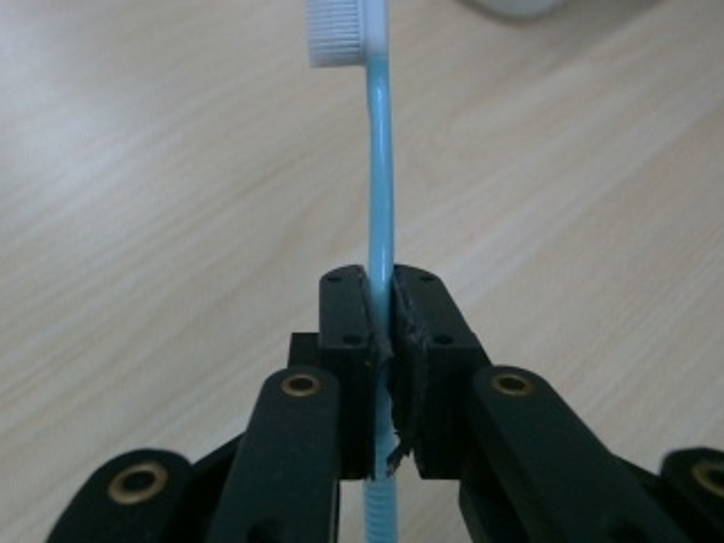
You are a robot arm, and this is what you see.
(1) Please tell me the depth of point (557, 367) as seen from the camera. (Unit: centimeters) Leave out the unit.
Solution: 17.0
(2) Between point (673, 412) and point (451, 240), which is further from where the shot was taken?
Solution: point (451, 240)
(3) In terms of depth, which comes first from the camera: point (462, 37) or point (688, 437)?
Solution: point (688, 437)
(4) Distance between point (673, 412) and point (462, 37) please
(Unit: centimeters) Leave out the unit.
Solution: 20.2
(5) Point (693, 340): less than 30 cm from camera? (Y/N)
Solution: Y
(6) Please tell me the depth of point (632, 349) as seen from the camera. (Unit: centimeters) Leave out the unit.
Solution: 17.3
